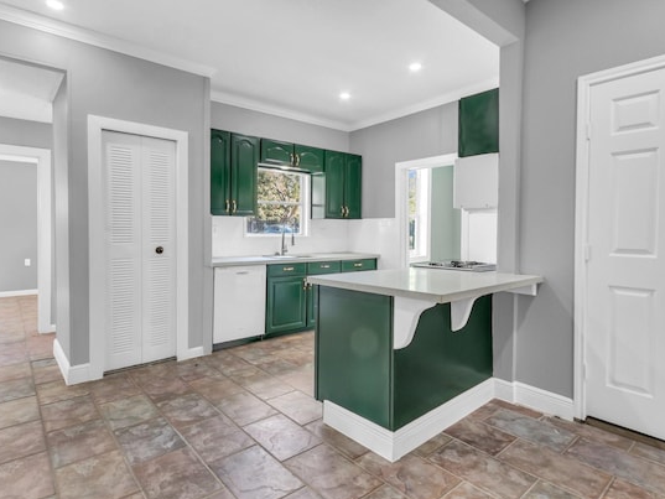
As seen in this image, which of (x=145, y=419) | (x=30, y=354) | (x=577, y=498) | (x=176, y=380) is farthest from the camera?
(x=30, y=354)

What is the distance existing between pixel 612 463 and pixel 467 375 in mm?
837

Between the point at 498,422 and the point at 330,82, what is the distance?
3355 mm

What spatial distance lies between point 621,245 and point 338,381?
6.09ft

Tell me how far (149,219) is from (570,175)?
3.26 m

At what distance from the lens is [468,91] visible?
4.18 m

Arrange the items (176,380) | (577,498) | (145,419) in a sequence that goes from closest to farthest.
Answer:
(577,498)
(145,419)
(176,380)

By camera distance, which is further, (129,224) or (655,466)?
(129,224)

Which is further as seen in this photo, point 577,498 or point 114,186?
point 114,186

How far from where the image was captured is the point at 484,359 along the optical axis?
2.84 metres

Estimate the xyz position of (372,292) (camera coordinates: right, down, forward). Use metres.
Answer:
(0.21, 0.23, 2.13)

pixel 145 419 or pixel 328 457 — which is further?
pixel 145 419

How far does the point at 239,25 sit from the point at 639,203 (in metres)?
2.88

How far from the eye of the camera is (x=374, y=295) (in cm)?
218

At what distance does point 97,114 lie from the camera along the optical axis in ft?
10.1

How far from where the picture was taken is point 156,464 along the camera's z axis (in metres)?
2.03

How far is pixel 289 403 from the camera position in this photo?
2.78 m

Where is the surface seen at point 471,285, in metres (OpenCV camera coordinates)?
(0.75, 0.19, 2.17)

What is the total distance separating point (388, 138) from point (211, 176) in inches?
94.0

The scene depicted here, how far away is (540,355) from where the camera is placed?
2.68 meters

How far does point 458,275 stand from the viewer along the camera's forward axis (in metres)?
2.63

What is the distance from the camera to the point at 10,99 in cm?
407

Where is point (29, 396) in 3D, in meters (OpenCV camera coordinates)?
(-2.23, 1.08, 2.84)
